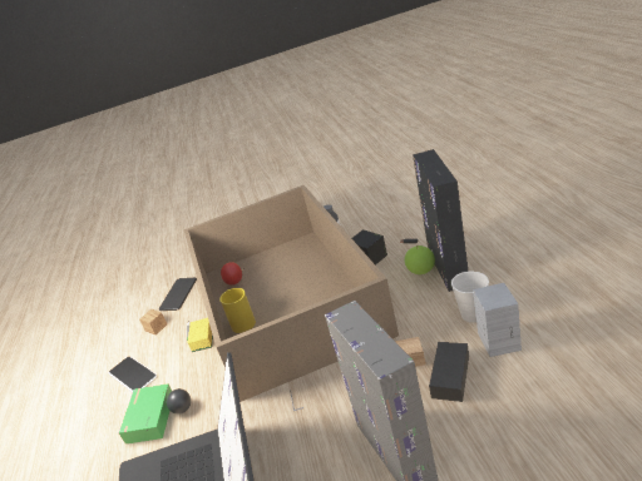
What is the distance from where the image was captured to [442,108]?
2451mm

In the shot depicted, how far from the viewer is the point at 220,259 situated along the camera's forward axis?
5.689 feet

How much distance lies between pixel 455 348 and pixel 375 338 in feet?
1.195

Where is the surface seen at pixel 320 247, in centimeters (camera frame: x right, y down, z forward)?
(-0.3, 2.1, 171.6)

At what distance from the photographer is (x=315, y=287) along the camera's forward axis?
5.071 ft

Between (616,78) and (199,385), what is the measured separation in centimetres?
200.8

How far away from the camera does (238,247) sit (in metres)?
1.737

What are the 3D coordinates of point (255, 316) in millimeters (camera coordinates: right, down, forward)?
(-180, 207, 1496)

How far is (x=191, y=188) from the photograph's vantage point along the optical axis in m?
2.366

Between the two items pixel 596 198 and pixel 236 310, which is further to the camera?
pixel 596 198

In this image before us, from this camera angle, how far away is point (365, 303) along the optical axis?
1.240 meters

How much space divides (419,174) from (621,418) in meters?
0.668

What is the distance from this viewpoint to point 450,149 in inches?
82.13

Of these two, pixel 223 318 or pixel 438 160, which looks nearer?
pixel 438 160

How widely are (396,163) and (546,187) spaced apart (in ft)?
1.832

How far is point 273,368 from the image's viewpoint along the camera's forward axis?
1.236m
